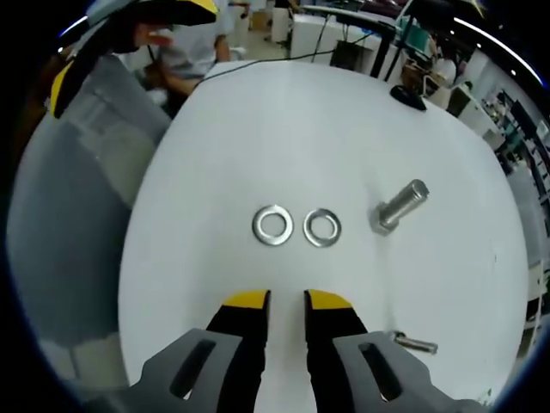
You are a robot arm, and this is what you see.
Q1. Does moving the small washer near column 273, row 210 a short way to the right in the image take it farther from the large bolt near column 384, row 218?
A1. no

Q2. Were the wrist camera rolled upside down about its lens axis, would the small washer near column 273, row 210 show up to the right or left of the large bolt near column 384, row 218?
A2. right

